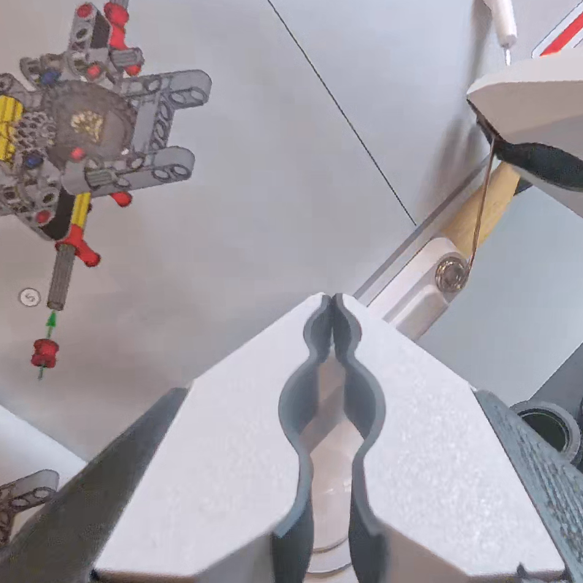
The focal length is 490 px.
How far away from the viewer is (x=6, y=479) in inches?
4.58

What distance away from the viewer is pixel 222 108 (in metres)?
0.127

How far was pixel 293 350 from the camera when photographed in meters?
0.107

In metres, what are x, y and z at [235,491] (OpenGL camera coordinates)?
(-0.008, -0.031, -0.073)

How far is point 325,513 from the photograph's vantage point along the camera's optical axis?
0.914 feet

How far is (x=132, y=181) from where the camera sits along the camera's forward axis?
0.401ft

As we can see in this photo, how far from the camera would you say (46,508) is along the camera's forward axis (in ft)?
0.239

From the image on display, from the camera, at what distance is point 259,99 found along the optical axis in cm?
13.1

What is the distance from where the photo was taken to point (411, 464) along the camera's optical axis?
0.076 m

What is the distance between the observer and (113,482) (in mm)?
77

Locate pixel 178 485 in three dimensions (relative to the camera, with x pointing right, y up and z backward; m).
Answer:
(-0.017, -0.031, -0.075)
